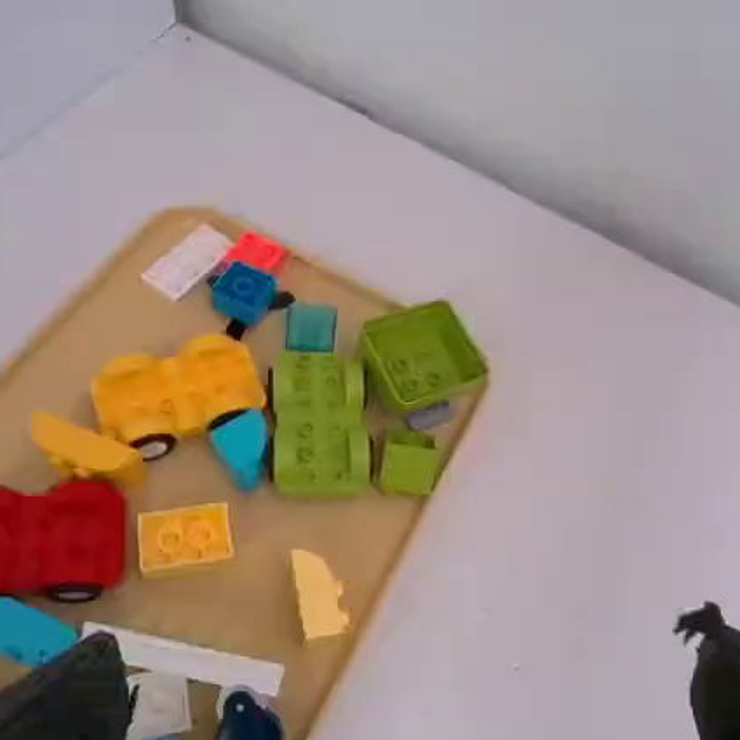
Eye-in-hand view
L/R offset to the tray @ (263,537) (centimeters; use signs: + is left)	8.5
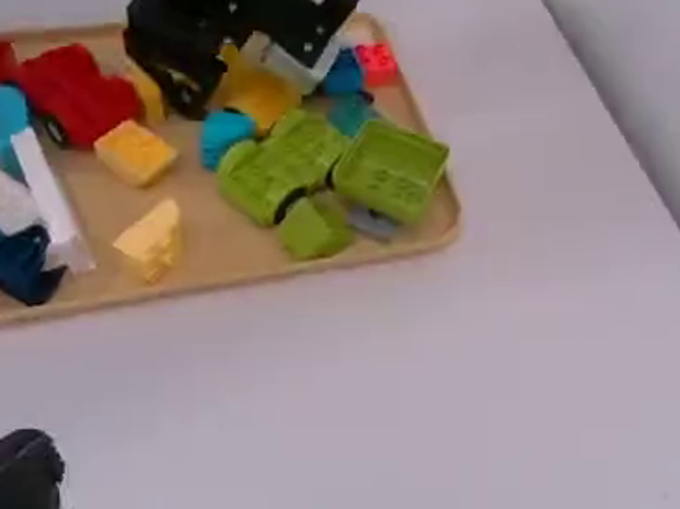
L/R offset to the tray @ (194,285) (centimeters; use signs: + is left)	13.3
